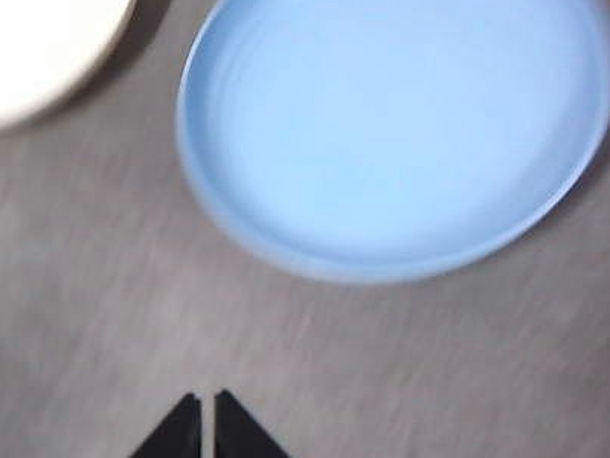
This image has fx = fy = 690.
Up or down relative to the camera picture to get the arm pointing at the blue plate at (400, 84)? up
